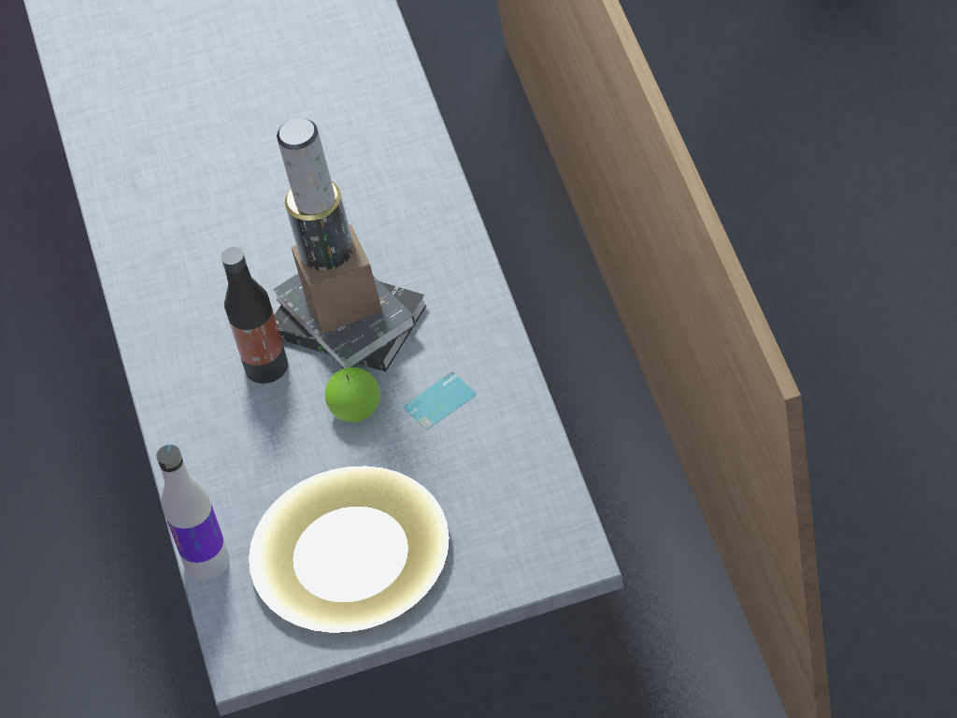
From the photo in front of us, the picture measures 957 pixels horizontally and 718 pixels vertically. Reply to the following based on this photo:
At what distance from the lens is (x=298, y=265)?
408.2cm

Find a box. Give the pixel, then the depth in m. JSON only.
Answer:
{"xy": [340, 290], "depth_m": 4.067}

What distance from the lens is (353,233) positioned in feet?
13.41

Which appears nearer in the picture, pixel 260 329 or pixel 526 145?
pixel 260 329

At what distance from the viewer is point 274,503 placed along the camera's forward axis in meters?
3.99

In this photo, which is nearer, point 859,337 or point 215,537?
point 215,537

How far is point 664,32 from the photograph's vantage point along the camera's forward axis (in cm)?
543.0

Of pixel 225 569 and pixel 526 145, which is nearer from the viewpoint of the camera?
pixel 225 569

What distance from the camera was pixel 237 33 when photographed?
4.57m

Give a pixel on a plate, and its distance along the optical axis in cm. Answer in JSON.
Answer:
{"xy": [349, 549], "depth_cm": 394.0}

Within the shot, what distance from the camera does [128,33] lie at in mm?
4602

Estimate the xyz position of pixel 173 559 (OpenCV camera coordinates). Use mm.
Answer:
(-483, 317, 4853)

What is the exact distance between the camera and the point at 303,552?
3.95 m

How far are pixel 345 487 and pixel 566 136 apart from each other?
116.9cm

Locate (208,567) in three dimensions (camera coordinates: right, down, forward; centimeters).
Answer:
(-34.5, 26.6, 392.6)

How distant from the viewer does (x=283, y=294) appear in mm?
4172

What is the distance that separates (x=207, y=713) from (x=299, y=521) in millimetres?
782

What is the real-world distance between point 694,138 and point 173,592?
121.4 centimetres

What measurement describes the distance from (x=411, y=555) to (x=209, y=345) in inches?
18.83
